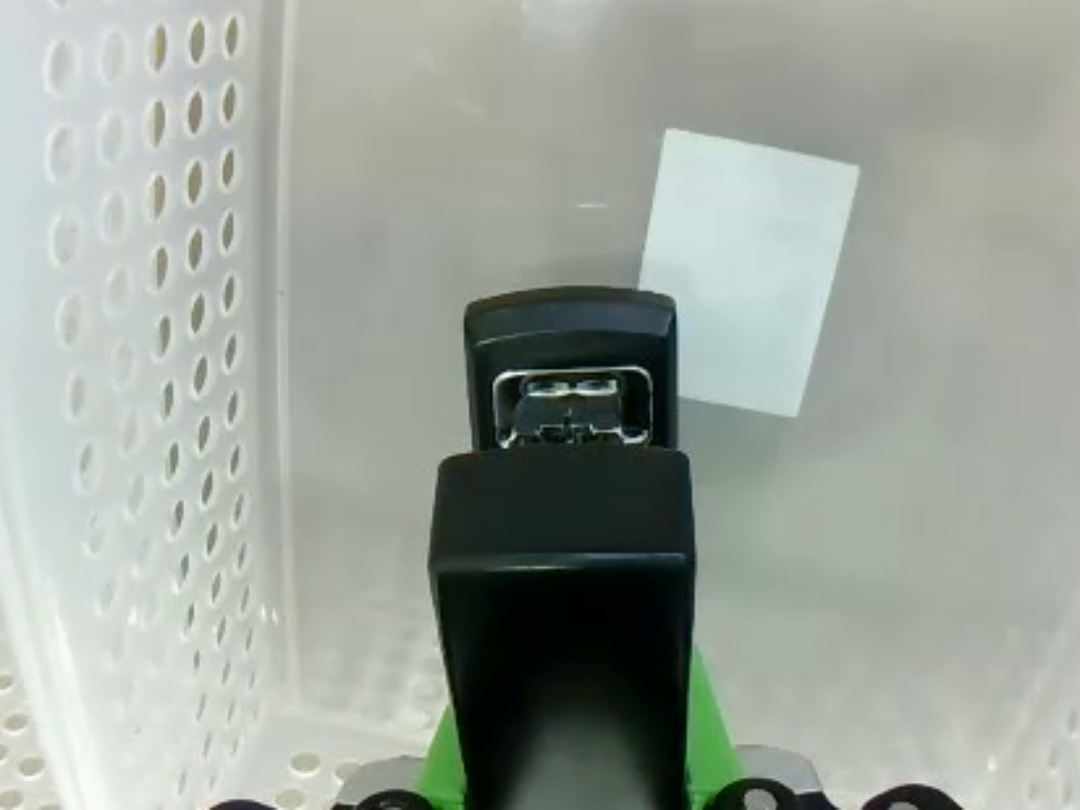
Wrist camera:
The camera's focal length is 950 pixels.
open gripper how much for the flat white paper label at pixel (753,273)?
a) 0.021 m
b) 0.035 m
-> b)
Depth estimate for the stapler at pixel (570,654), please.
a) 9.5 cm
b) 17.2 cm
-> a)
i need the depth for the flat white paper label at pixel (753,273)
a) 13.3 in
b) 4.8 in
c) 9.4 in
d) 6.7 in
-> d)
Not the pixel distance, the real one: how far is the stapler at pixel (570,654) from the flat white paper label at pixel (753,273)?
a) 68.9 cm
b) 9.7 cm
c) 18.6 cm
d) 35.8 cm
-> b)
